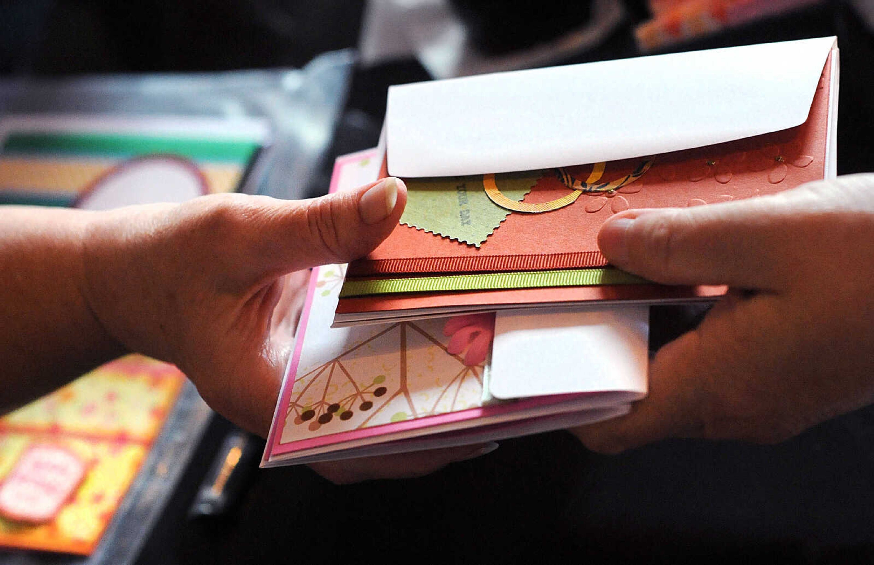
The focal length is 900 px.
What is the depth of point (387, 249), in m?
0.27
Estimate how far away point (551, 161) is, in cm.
27.0
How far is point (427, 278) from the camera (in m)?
0.26
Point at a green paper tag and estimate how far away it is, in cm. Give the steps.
Position in the image: (461, 204)
Opposite edges: (400, 218), (542, 174)
Size in the image = √((542 - 400)² + (218 - 174)²) = 149 px
True size ≈ 4.5 cm
Depth = focal length · true size / size in the image = 900 · 4.5 / 149 = 27.2 cm
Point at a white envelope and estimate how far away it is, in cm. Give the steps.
Position in the image: (605, 108)
Opposite edges: (388, 136), (835, 80)
Size in the image = √((835 - 388)² + (136 - 80)²) = 450 px
True size ≈ 13.6 cm
Depth = focal length · true size / size in the image = 900 · 13.6 / 450 = 27.2 cm
